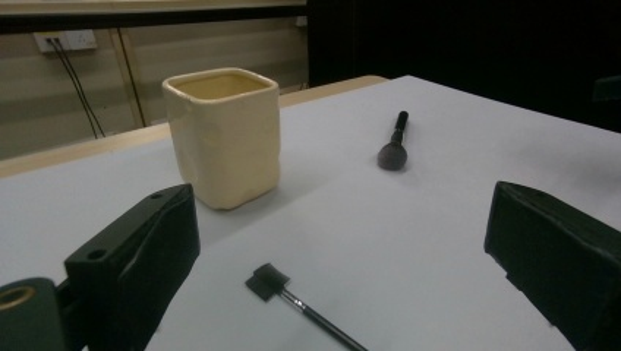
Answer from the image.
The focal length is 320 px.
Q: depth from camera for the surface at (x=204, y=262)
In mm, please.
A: Approx. 246 millimeters.
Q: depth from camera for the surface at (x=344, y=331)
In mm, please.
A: Approx. 203 millimeters.
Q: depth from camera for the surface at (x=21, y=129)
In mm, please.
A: Approx. 1135 millimeters.
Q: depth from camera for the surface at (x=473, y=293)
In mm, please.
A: Approx. 232 millimeters.
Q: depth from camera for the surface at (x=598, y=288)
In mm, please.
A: Approx. 61 millimeters.
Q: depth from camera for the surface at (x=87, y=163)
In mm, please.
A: Approx. 358 millimeters.
